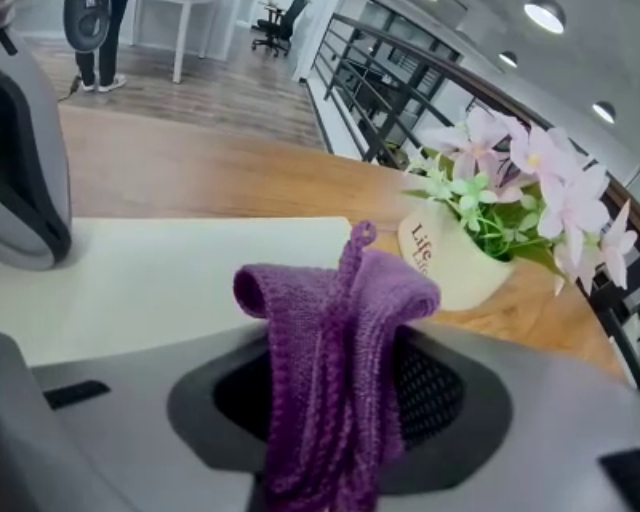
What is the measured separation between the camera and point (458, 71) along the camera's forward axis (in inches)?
29.32

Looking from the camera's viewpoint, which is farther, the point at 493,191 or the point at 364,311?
the point at 493,191

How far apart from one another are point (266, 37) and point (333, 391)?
16.323ft

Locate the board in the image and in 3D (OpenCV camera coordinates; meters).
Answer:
[149,264], at (-0.084, 0.008, 0.110)

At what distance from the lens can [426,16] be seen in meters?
3.142

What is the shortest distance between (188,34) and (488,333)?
11.538 ft

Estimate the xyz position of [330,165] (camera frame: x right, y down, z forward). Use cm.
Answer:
(1.3, -12.5, 31.9)

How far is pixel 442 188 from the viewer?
0.156 m

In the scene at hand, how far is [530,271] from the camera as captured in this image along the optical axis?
35.2 centimetres

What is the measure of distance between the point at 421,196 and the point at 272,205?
0.145 meters

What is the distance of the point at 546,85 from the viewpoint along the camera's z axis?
9.314 feet

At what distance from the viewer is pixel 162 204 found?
19.7cm

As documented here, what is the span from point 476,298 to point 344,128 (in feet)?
6.778

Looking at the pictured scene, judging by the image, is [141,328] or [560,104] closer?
[141,328]

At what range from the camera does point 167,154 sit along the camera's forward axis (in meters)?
0.228

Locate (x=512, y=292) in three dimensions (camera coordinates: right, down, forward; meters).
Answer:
(0.280, 0.067, 0.301)

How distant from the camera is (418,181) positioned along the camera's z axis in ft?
1.268

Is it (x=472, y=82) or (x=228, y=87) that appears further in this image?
(x=228, y=87)

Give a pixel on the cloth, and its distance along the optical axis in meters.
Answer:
[335, 341], 0.078 meters
